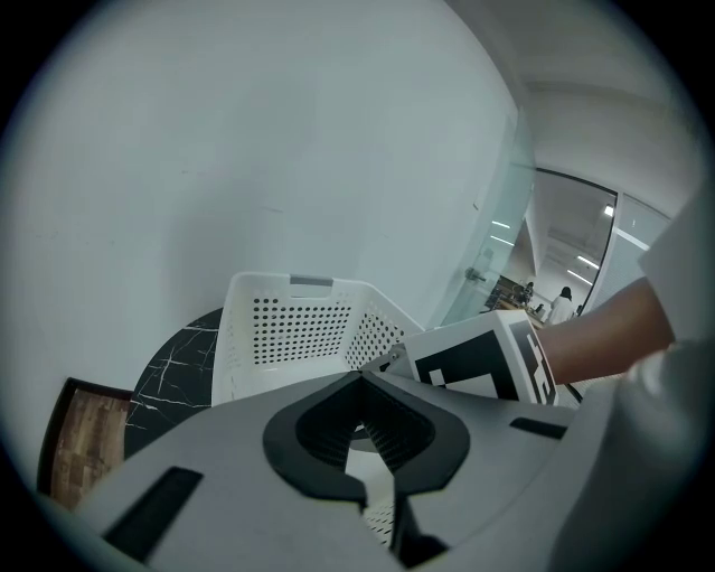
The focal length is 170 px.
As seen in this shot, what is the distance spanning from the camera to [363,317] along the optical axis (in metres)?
0.364

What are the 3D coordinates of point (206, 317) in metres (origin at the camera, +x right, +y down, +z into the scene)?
(-0.401, 0.083, 0.356)

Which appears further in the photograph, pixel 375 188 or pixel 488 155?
pixel 488 155

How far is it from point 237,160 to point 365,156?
1.312ft

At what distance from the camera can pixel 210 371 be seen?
0.838 ft

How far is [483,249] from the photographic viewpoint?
1045 mm

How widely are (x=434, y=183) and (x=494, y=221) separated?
28.63 inches

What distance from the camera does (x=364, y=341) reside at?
0.357 meters

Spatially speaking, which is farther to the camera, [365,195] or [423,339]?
[365,195]

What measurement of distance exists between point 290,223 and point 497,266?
1.656 m

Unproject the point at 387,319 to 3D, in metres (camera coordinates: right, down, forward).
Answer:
(0.057, 0.063, 0.309)

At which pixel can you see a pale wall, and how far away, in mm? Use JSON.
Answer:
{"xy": [281, 144], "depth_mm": 376}

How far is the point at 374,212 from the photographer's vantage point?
0.614 m

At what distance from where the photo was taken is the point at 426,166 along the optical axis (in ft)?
2.006

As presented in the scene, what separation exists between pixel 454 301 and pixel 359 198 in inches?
35.73

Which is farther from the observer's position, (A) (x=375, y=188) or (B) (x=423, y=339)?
(A) (x=375, y=188)

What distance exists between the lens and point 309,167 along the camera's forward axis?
444 millimetres

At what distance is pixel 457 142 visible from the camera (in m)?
0.609
